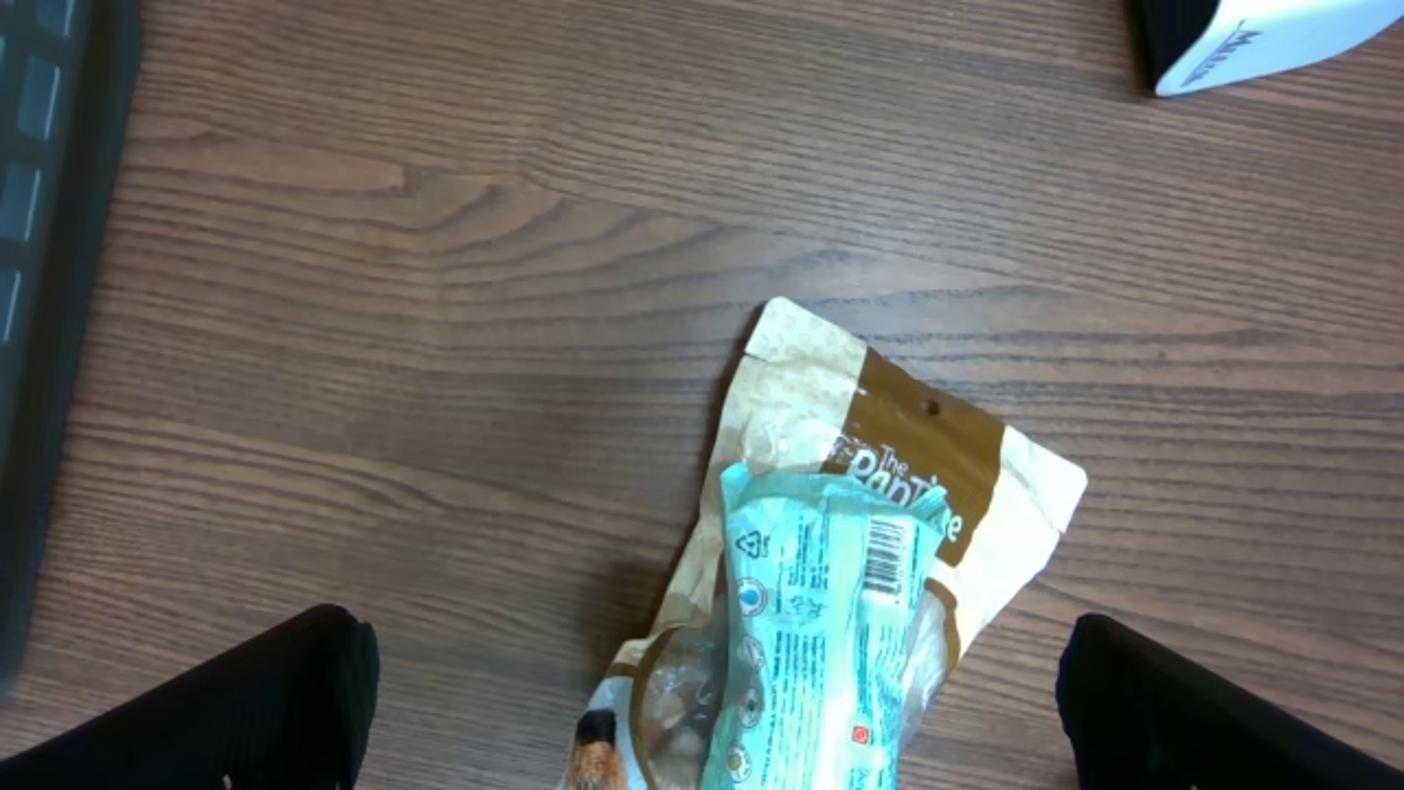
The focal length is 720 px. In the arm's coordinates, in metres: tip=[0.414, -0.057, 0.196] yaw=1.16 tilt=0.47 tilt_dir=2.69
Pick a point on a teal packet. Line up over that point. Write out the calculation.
Teal packet: pixel (830, 549)
Spot straight below the gripper: (691, 485)
Offset right in the image ~ 0.047 m
Offset up in the image ~ -0.015 m
Image right, in the arm's axes = (cos(yaw), sin(yaw)) = (cos(1.16), sin(1.16)) = (0.399, 0.917)
Image up, in the arm's axes = (-sin(yaw), cos(yaw)) = (-0.917, 0.399)
Move = offset right * image right + offset up * image up = 0.047 * (0.399, 0.917) + (-0.015) * (-0.917, 0.399) = (0.033, 0.037) m
New position = tip + move = (0.414, -0.057) + (0.033, 0.037) = (0.447, -0.020) m
Distance to move = sqrt(0.033**2 + 0.037**2) = 0.050 m
Lined up before the move (within 0.02 m)? 0.050 >= 0.02, so no
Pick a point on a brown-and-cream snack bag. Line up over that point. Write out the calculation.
Brown-and-cream snack bag: pixel (825, 413)
Spot straight below the gripper: (691, 485)
Offset right in the image ~ 0.049 m
Offset up in the image ~ 0.031 m
Image right, in the arm's axes = (cos(yaw), sin(yaw)) = (cos(1.16), sin(1.16)) = (0.399, 0.917)
Image up, in the arm's axes = (-sin(yaw), cos(yaw)) = (-0.917, 0.399)
Move = offset right * image right + offset up * image up = 0.049 * (0.399, 0.917) + 0.031 * (-0.917, 0.399) = (-0.009, 0.057) m
New position = tip + move = (0.414, -0.057) + (-0.009, 0.057) = (0.405, 0.000) m
Distance to move = sqrt((-0.009)**2 + 0.057**2) = 0.058 m
Lined up before the move (within 0.02 m)? 0.058 >= 0.02, so no
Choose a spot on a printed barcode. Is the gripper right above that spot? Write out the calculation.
Printed barcode: pixel (885, 571)
Spot straight below the gripper: (691, 485)
Offset right in the image ~ 0.065 m
Offset up in the image ~ -0.022 m
Image right, in the arm's axes = (cos(yaw), sin(yaw)) = (cos(1.16), sin(1.16)) = (0.399, 0.917)
Image up, in the arm's axes = (-sin(yaw), cos(yaw)) = (-0.917, 0.399)
Move = offset right * image right + offset up * image up = 0.065 * (0.399, 0.917) + (-0.022) * (-0.917, 0.399) = (0.046, 0.051) m
New position = tip + move = (0.414, -0.057) + (0.046, 0.051) = (0.460, -0.006) m
Distance to move = sqrt(0.046**2 + 0.051**2) = 0.069 m
Lined up (within 0.02 m)? 0.069 >= 0.02, so no
